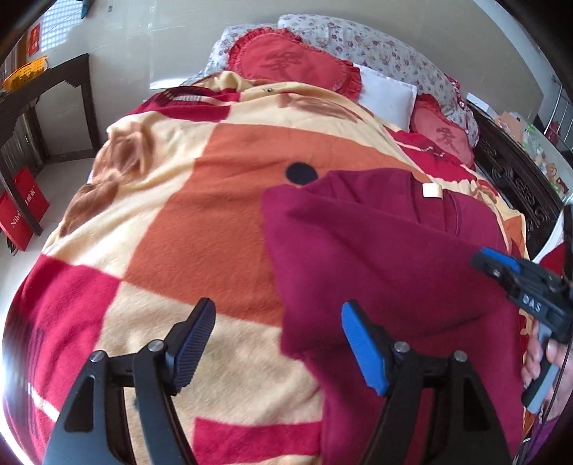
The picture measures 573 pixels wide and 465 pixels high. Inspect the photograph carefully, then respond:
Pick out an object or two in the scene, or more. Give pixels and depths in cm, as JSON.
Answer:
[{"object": "maroon garment", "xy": [376, 257], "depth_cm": 17.0}, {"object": "patterned blanket", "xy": [200, 200], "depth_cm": 19.1}, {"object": "white pillow", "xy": [388, 94], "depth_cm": 55.7}]

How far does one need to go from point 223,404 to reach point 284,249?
0.122 meters

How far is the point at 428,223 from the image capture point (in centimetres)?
22.0

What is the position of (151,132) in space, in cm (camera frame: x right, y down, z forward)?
(-16.2, -14.4, 22.2)

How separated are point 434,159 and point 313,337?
1.429 ft

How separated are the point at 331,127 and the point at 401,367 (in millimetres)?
301

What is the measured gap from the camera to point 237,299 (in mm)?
157

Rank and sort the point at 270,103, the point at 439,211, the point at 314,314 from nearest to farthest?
the point at 314,314 < the point at 439,211 < the point at 270,103

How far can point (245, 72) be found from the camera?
0.524 metres

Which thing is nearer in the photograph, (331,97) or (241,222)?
(241,222)

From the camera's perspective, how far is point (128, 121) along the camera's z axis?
0.222m

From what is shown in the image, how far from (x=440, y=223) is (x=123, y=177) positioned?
1.246ft

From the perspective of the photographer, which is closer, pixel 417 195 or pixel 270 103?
pixel 417 195

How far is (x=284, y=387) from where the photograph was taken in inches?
5.16

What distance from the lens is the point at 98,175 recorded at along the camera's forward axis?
215 millimetres

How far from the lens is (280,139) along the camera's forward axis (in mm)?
244

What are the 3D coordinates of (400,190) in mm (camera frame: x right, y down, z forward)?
(146, -63, 224)

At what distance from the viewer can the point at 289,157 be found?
0.751ft
